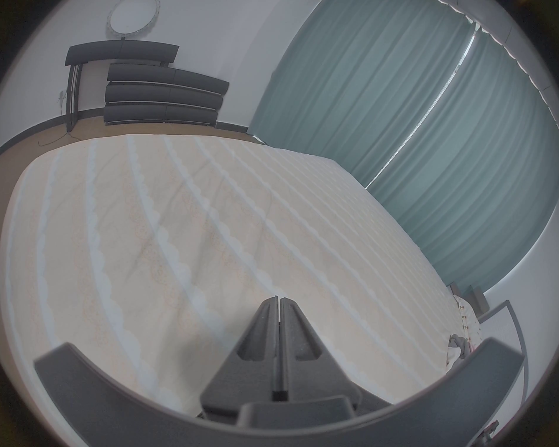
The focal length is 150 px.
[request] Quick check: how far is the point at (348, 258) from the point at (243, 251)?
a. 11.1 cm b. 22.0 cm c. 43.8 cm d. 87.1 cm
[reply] b. 22.0 cm
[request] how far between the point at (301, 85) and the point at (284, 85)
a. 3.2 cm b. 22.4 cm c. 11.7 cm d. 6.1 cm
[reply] b. 22.4 cm
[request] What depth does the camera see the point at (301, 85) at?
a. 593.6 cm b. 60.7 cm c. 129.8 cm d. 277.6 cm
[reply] c. 129.8 cm
